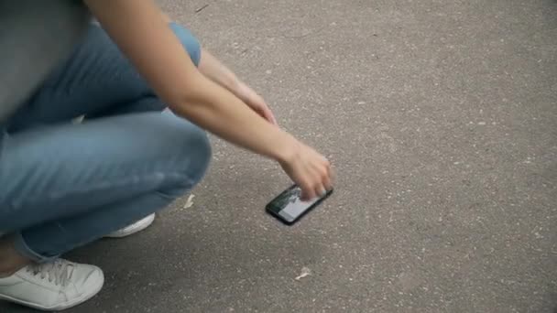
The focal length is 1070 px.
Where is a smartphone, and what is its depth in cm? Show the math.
Pixel: (292, 205)
Edge pixels: (267, 211), (332, 192)
Apparent size = sqrt((332 - 267)^2 + (211 - 192)^2) = 68 px
Real size: about 15.2 cm
Depth = focal length * real size / apparent size = 1070 * 15.2 / 68 = 239.2 cm
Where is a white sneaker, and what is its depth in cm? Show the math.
Pixel: (133, 227)
Edge pixels: (104, 236), (154, 218)
Apparent size = sqrt((154 - 104)^2 + (236 - 218)^2) = 53 px
Real size: about 11.7 cm
Depth = focal length * real size / apparent size = 1070 * 11.7 / 53 = 236.2 cm
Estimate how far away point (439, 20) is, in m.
3.009
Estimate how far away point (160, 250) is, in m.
2.352
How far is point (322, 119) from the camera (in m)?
2.662
